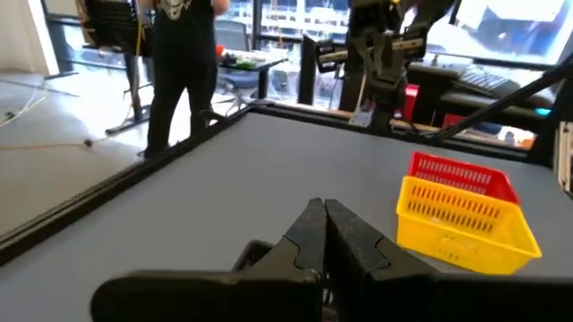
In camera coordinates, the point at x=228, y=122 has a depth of 28.7 in.
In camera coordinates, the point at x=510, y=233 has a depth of 14.8 in.
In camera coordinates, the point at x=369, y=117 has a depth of 31.5 in.
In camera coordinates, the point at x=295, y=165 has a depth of 22.5 in.
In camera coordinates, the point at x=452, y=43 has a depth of 113.9 in.
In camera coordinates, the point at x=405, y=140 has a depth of 28.8 in.
